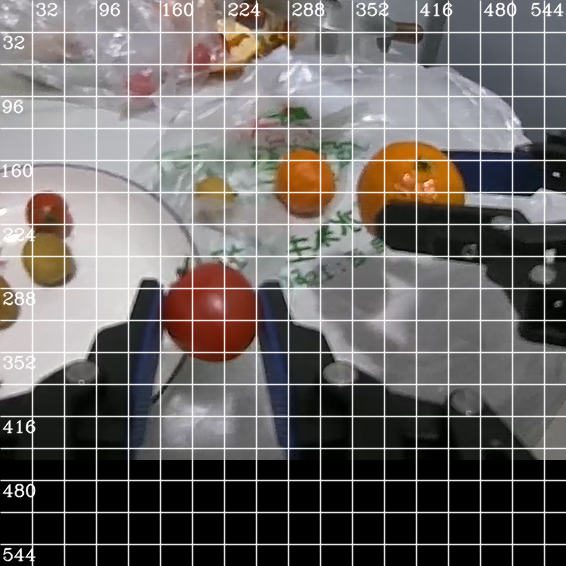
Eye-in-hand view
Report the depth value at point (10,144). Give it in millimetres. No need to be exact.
281 millimeters.
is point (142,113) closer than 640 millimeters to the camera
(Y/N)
Y.
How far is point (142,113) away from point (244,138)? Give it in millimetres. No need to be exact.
114 millimeters.
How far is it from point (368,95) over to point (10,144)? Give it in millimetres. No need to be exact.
288 millimeters.
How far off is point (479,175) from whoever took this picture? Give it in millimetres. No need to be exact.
167 millimeters.
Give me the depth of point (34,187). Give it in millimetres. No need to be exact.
217 millimeters.
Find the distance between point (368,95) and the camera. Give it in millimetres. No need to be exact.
312 millimeters.
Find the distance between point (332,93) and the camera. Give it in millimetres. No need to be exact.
297 millimeters.
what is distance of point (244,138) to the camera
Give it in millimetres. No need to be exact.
286 millimeters.
